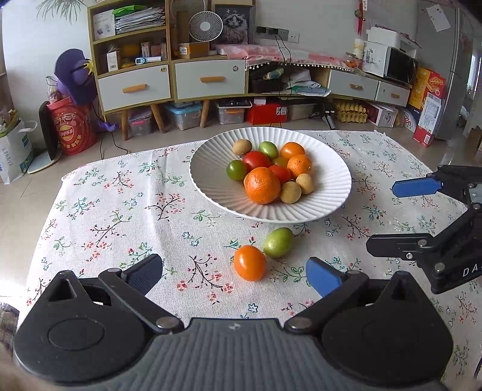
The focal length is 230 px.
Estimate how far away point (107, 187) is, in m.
0.304
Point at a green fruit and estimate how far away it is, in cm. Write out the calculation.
Position in the image: (278, 242)
Opposite edges: (270, 257), (287, 227)
Size in the image = sqrt((287 - 270)**2 + (257 - 227)**2) = 34 px
Physical size ~ 3.4 cm
Depth = focal length * physical size / size in the image = 230 * 3.4 / 34 = 23.0 cm
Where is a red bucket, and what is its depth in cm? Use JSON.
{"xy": [72, 129], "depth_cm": 93.0}
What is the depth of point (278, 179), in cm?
24.3
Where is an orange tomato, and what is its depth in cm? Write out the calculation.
Position in the image: (249, 262)
Opposite edges: (249, 245), (249, 281)
Size in the image = 281 - 245 = 36 px
Physical size ~ 3.3 cm
Depth = focal length * physical size / size in the image = 230 * 3.3 / 36 = 21.1 cm
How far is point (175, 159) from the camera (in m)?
0.354
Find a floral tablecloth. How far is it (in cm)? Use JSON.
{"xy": [120, 210], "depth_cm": 26.9}
